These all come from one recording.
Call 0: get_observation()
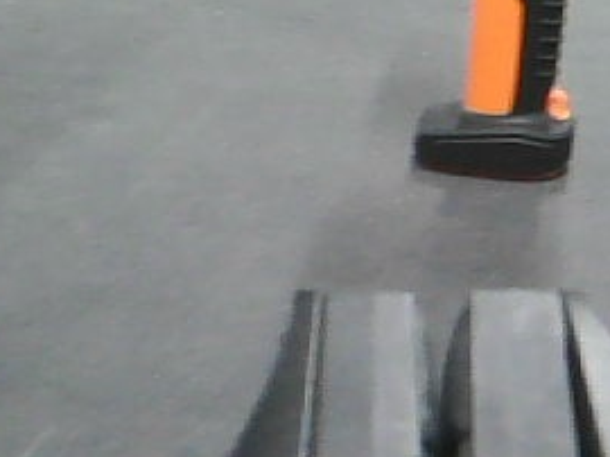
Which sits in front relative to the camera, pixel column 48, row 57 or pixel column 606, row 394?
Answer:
pixel column 606, row 394
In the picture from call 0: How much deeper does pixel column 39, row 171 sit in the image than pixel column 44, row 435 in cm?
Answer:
about 17.0 centimeters
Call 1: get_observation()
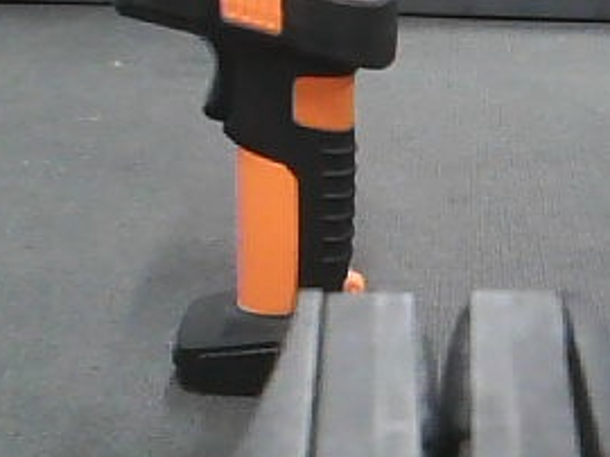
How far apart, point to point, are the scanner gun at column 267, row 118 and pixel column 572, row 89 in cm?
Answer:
about 41.8 centimeters
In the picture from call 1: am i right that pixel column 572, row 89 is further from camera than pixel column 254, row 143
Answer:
yes
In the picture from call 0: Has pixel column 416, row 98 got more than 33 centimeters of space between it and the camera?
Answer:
yes
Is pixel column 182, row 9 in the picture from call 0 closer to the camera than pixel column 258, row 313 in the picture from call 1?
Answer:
no
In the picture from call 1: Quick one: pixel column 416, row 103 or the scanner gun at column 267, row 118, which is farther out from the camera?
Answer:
pixel column 416, row 103
